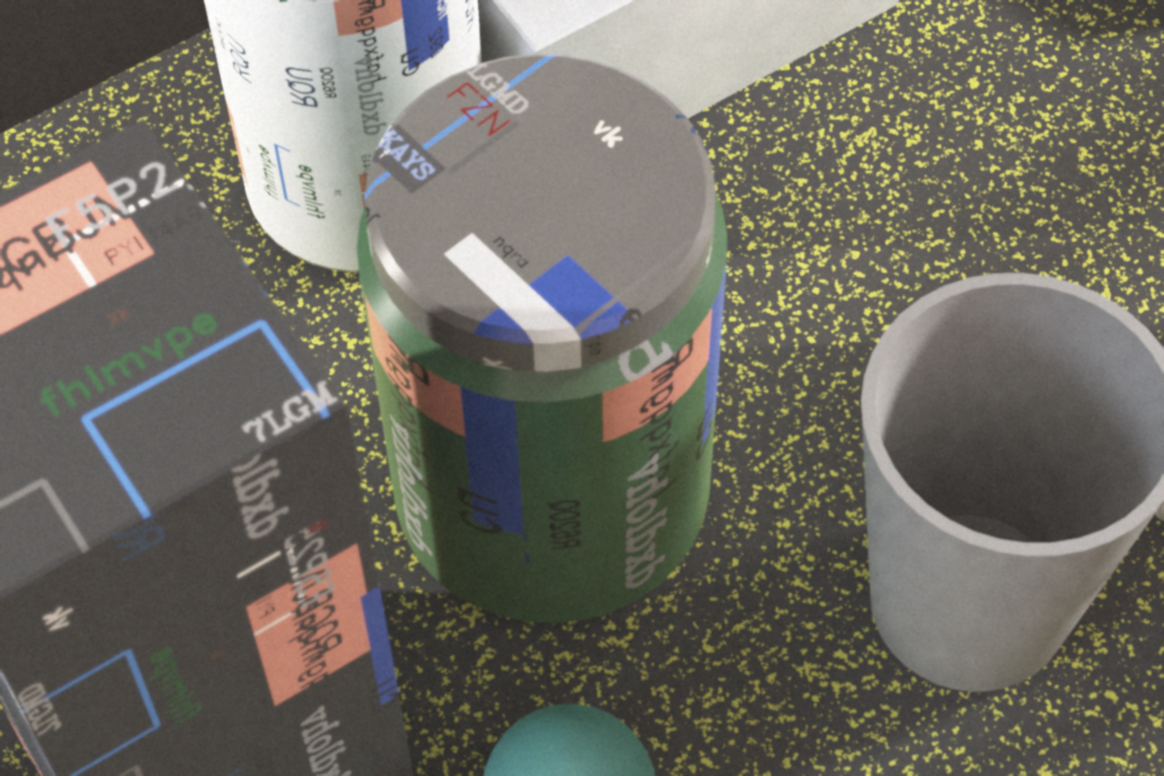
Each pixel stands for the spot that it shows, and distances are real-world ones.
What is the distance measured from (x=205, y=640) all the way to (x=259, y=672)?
0.03m

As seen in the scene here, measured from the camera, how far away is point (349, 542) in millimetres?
465

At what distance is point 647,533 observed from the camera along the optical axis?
588 mm

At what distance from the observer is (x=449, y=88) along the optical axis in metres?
0.54

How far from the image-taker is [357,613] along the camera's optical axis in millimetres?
490

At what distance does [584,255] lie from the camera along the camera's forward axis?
1.685 feet

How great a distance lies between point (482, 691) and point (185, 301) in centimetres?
20.1

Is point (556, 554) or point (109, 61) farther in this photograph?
point (109, 61)

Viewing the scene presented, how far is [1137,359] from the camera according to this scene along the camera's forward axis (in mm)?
552

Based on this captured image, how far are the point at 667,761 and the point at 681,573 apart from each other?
50mm

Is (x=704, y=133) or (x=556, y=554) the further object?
(x=704, y=133)

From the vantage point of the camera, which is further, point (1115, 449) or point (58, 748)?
point (1115, 449)

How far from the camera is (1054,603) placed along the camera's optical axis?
21.78 inches

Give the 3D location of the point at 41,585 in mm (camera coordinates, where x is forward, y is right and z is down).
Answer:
(412, -89, 32)

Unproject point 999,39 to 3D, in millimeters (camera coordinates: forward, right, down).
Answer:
(709, 118, -98)

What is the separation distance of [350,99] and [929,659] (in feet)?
0.63

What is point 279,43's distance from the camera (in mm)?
585
